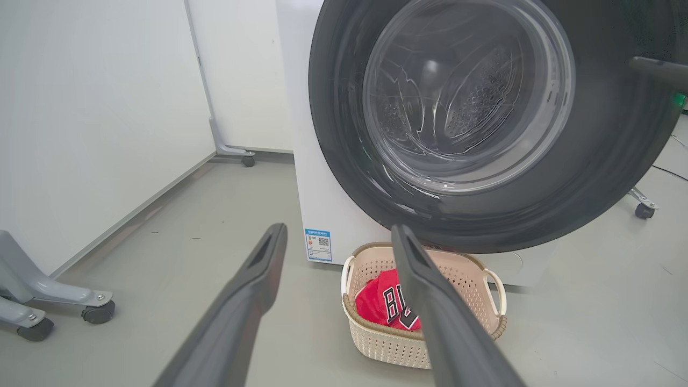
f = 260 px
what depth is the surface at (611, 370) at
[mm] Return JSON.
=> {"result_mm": 457}
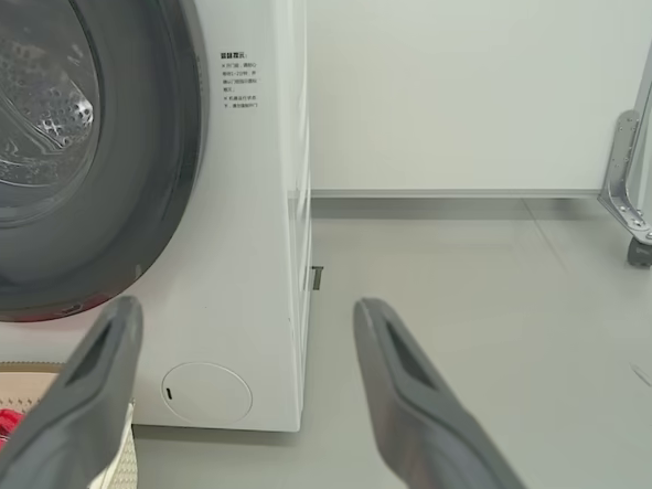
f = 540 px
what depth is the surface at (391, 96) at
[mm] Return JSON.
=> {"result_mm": 988}
